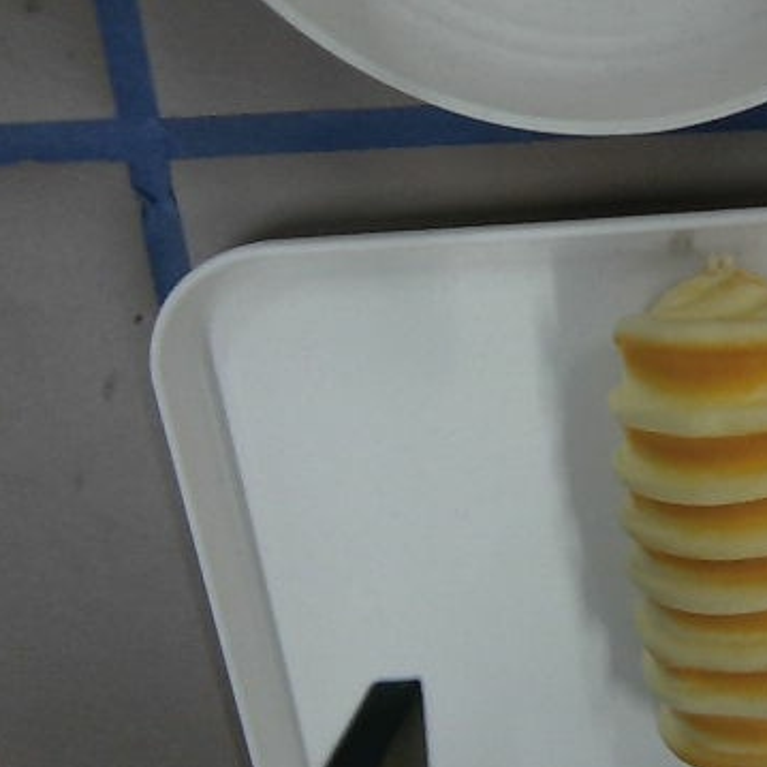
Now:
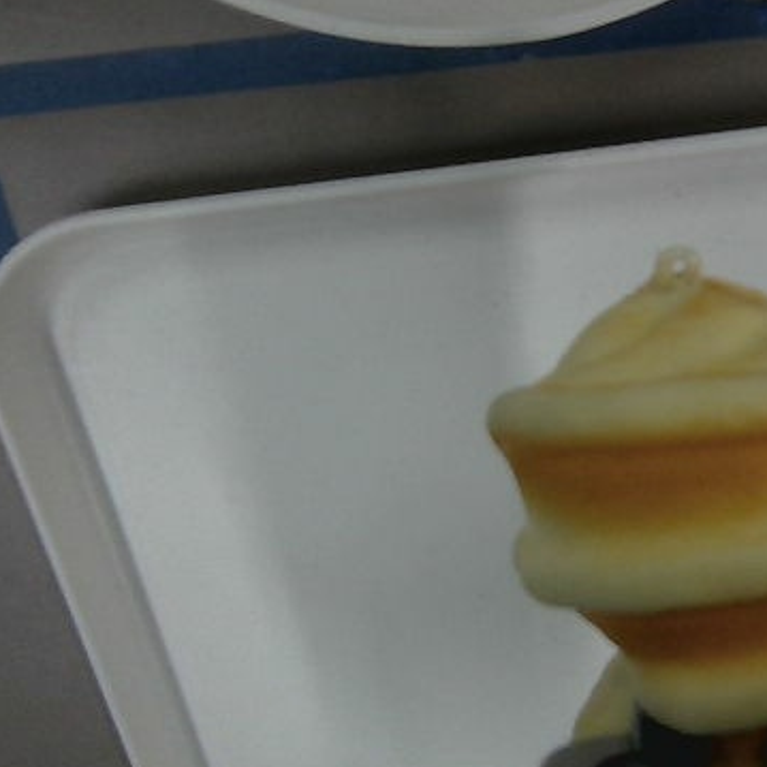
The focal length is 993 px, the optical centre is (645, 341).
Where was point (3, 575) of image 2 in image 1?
[142, 540]
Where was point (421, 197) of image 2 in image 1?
[529, 244]
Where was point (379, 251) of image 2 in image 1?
[490, 285]
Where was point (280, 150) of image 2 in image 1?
[416, 199]
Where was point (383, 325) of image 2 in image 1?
[487, 347]
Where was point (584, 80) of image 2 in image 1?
[671, 155]
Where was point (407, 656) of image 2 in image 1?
[479, 628]
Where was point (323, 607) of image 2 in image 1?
[413, 582]
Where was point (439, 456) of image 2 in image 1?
[523, 458]
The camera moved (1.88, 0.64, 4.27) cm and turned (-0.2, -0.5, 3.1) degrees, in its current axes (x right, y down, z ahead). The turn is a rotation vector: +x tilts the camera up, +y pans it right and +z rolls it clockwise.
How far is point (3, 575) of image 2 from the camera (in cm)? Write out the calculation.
Same point in image 1: (142, 540)
Lens distortion: small
With the camera's turn undone = (142, 540) rotated by (0.2, 0.5, -3.1) degrees = (165, 562)
Shift in x = 165 - 3 = 162 px
Pixels from centre = 165 - 645 = -480 px
Depth = (focal length · move right - pixels from centre · move ahead) / shift = (993 · 1.88 - (-480) · 4.27) / 162 = (1866.84 - (-2049.6)) / 162 = 3916.44 / 162 = 24.2 cm
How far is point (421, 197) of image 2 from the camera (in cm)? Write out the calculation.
Same point in image 1: (529, 244)
Lens distortion: small
With the camera's turn undone = (529, 244) rotated by (0.2, 0.5, -3.1) degrees = (533, 247)
Shift in x = 533 - 421 = 112 px
Pixels from centre = 533 - 645 = -112 px
Depth = (focal length · move right - pixels from centre · move ahead) / shift = (993 · 1.88 - (-112) · 4.27) / 112 = (1866.84 - (-478.24)) / 112 = 2345.08 / 112 = 20.9 cm
